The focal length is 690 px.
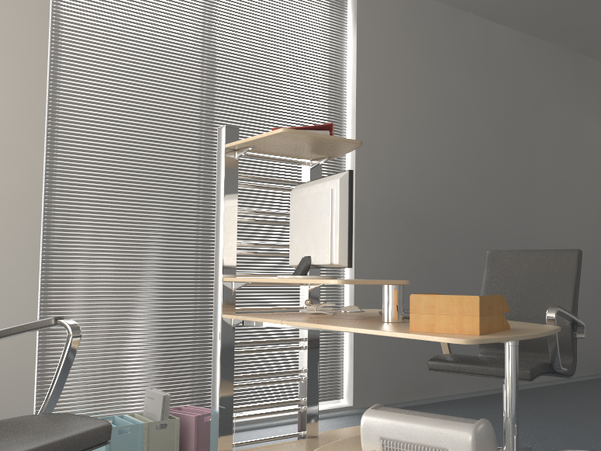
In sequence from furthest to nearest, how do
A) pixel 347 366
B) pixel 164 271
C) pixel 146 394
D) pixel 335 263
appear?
pixel 347 366 → pixel 164 271 → pixel 146 394 → pixel 335 263

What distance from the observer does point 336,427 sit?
4102mm

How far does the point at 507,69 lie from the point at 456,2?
797 millimetres

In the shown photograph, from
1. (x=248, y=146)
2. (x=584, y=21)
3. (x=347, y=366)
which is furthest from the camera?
(x=584, y=21)

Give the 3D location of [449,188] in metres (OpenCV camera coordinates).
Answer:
(1.13, -0.28, 5.16)

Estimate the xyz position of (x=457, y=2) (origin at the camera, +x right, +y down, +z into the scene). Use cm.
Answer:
(119, -170, 520)

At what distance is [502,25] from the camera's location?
18.5 feet

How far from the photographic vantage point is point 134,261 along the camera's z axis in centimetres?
377

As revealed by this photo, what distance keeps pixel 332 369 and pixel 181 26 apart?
2.33 meters

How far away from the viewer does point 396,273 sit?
4.80 metres

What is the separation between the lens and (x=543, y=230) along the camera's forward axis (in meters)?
5.82

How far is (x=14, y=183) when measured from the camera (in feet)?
11.1

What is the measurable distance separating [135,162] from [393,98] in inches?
77.5

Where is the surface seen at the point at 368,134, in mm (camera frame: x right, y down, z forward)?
(469, -623, 4709)

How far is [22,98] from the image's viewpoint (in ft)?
11.2

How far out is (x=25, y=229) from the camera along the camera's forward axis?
3390 millimetres

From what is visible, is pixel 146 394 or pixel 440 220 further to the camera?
pixel 440 220

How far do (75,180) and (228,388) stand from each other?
1.40 metres

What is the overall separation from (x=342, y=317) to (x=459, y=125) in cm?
287

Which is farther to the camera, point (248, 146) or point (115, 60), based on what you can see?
point (115, 60)

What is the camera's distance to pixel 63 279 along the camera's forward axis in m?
3.55

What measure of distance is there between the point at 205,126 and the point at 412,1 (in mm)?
1978

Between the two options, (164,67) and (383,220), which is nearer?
(164,67)
